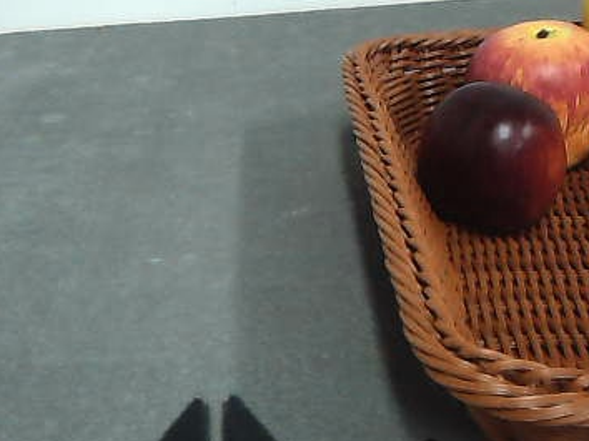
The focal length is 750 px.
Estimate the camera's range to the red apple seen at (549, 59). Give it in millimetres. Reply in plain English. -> From the viewpoint of this photo, the red apple seen at (549, 59) is 354 mm away.
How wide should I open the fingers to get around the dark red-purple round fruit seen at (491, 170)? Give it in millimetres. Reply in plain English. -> The breadth of the dark red-purple round fruit seen at (491, 170) is about 63 mm.
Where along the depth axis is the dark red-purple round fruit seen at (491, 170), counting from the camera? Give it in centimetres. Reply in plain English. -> The dark red-purple round fruit seen at (491, 170) lies at roughly 32.4 cm from the camera.
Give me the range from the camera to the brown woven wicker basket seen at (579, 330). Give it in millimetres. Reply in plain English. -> The camera sees the brown woven wicker basket seen at (579, 330) at a depth of 292 mm.
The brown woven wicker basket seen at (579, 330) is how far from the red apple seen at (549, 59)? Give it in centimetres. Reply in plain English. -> The distance separating the red apple seen at (549, 59) and the brown woven wicker basket seen at (579, 330) is roughly 13.5 cm.
